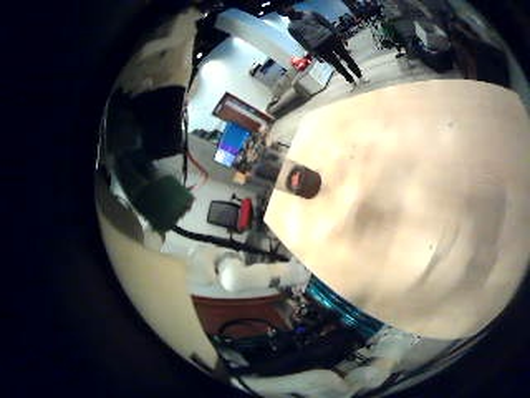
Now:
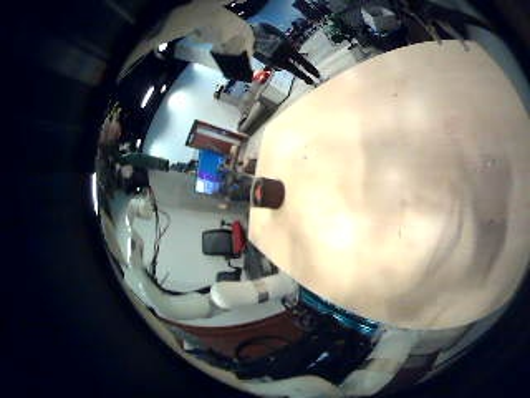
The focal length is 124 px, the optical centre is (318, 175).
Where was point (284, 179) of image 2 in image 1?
[321, 172]
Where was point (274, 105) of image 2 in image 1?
[308, 94]
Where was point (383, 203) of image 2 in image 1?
[421, 217]
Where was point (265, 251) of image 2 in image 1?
[282, 236]
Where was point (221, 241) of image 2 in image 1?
[227, 213]
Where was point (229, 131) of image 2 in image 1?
[258, 110]
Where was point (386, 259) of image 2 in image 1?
[411, 266]
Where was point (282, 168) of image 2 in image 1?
[320, 161]
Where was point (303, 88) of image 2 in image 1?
[342, 84]
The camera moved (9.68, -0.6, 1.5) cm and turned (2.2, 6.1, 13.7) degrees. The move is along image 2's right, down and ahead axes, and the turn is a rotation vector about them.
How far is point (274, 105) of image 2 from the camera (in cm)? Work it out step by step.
In image 1: (308, 94)
Lens distortion: too large to triangulate
Depth ≈ 254.4 cm
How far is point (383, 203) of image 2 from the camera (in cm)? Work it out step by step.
In image 1: (421, 217)
Lens distortion: too large to triangulate
Depth ≈ 22.6 cm
